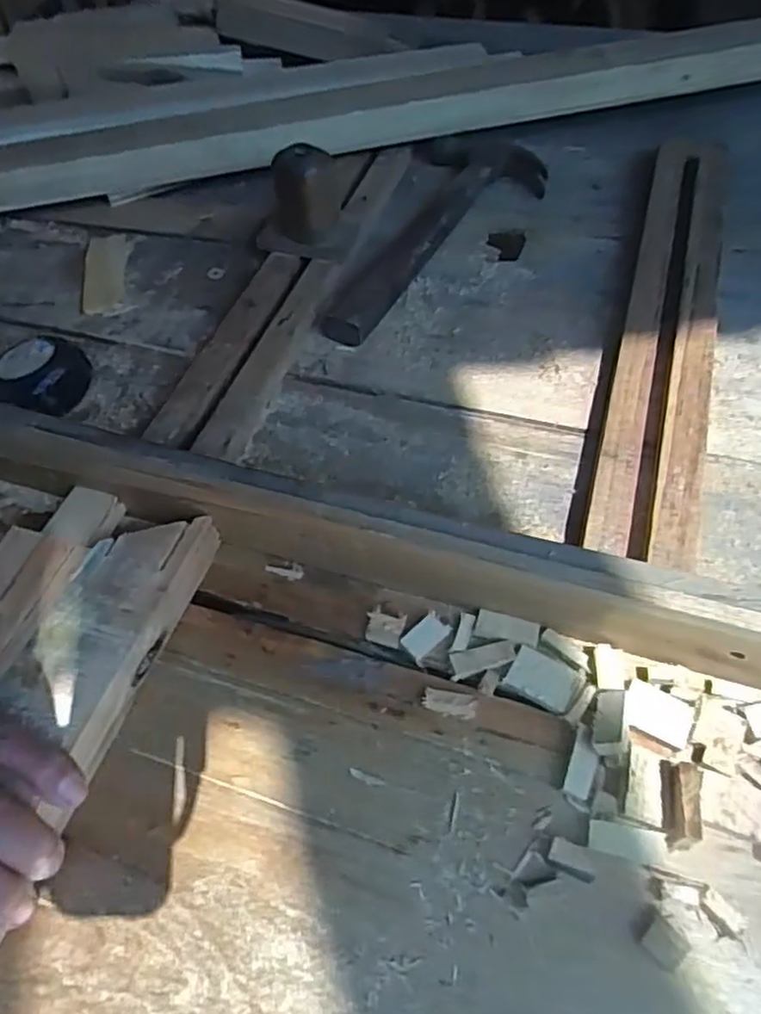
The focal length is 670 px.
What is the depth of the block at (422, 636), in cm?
34.4
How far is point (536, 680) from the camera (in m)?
0.32
